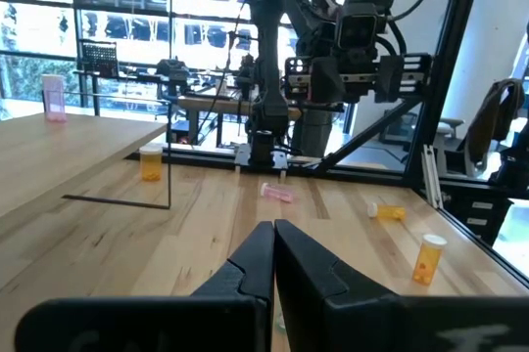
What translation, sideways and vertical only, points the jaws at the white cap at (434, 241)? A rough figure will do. 22 cm to the right, then 15 cm down
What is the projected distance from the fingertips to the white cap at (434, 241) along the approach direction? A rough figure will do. roughly 24 cm
